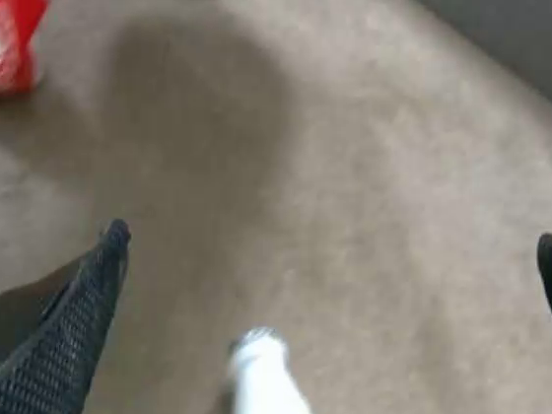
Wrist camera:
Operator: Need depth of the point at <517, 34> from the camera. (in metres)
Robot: About 0.574 m.
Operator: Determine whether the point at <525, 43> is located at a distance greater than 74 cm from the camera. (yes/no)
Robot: No.
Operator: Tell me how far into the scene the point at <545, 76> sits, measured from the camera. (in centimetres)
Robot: About 58.6 cm.
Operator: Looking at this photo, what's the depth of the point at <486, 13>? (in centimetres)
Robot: About 57.6 cm.
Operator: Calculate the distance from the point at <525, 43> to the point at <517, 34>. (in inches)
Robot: About 0.5 in.
